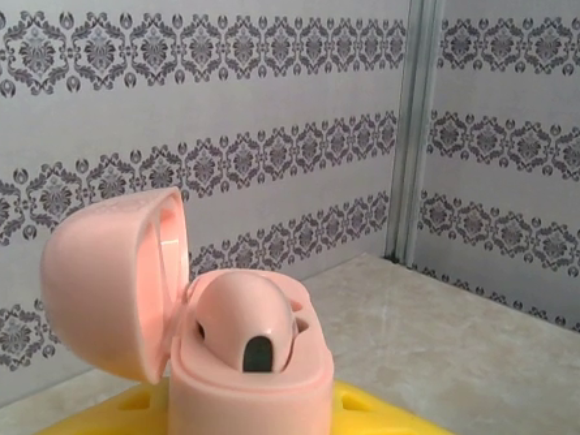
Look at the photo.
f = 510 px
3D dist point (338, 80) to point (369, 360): 37.7 cm
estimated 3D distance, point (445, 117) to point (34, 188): 61.6 cm
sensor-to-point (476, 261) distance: 84.1 cm
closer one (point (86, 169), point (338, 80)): Point (86, 169)
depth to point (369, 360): 59.7 cm
